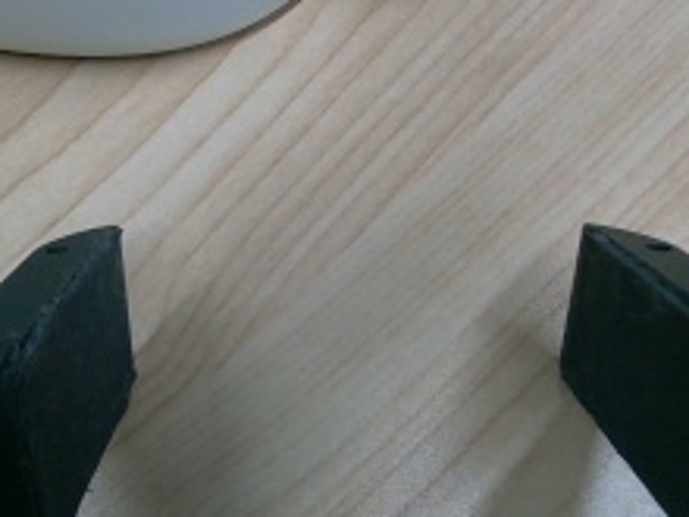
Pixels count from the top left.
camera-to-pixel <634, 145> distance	130 mm
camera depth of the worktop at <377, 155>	125 mm
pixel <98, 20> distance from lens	120 mm
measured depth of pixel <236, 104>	129 mm
